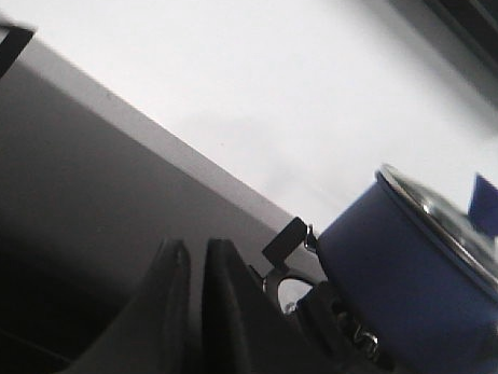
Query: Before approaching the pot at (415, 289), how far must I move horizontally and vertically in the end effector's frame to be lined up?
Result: Right: 0.147 meters and down: 0.155 meters
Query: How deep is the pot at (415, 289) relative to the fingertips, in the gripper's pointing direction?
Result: Approx. 0.197 meters
